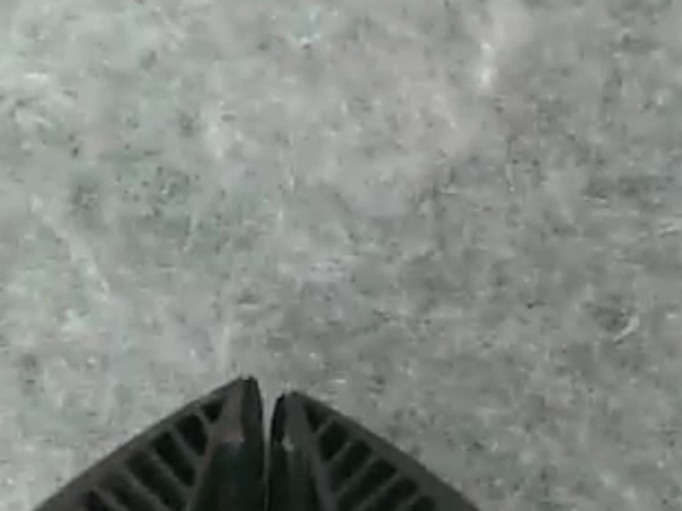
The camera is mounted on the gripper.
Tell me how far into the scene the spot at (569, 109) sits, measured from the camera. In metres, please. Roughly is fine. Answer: The depth of the spot at (569, 109) is 0.16 metres.
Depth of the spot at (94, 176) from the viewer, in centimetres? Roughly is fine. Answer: From the viewpoint of this photo, the spot at (94, 176) is 15 centimetres away.
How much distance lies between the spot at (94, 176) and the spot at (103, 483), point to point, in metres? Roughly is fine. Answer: distance from the spot at (94, 176) to the spot at (103, 483) is roughly 0.06 metres
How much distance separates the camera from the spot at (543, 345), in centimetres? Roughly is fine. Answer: Along the camera's viewing axis, the spot at (543, 345) is 15 centimetres out.
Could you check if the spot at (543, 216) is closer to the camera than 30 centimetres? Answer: yes
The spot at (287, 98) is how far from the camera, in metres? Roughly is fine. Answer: The spot at (287, 98) sits 0.16 metres from the camera.
